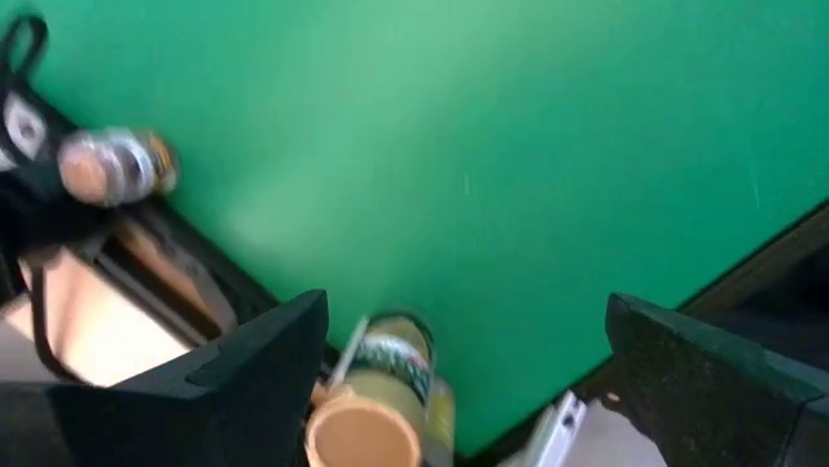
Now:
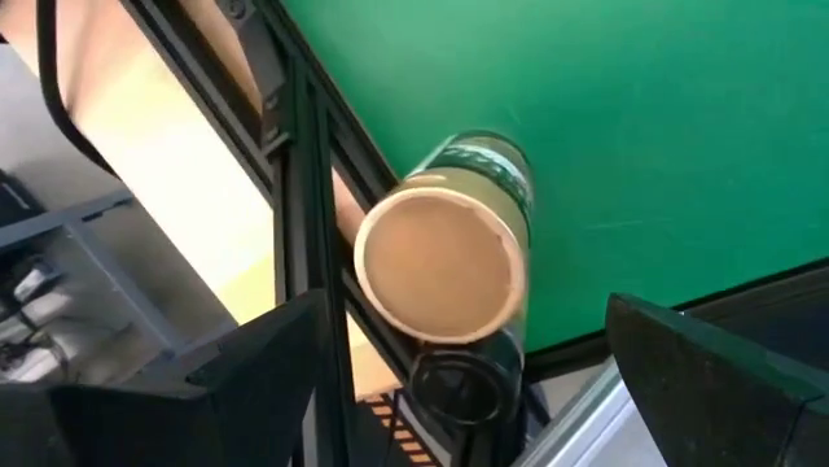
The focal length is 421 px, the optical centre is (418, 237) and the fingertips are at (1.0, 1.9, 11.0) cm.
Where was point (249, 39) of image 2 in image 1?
[202, 285]
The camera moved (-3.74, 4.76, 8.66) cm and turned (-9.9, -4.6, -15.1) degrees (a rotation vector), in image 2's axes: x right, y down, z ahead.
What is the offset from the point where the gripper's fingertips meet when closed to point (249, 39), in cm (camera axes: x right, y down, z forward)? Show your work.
Match in image 1: (202, 285)
Lens distortion: small
Without the rotation = (202, 285) rotated by (9.9, 4.6, 15.1) degrees = (246, 161)
Parallax in y = 161 − 39 = 122 px
Pixels from centre = 161 − 237 = -76 px
Depth = (focal length × move down − pixels from centre × move ahead) / parallax = (421 × 4.76 − (-76) × 8.66) / 122 = (2003.96 − (-658.16)) / 122 = 2662.12 / 122 = 21.8 cm
Right of the camera ≈ -8.9 cm
Down from the camera ≈ -10.3 cm
Offset = (right, down, depth) − fingertips = (-8.9, -10.3, 21.8) − (1.0, 1.9, 11.0) = (-9.9, -12.2, 10.8) cm
Would the fingertips close on that exact spot? no
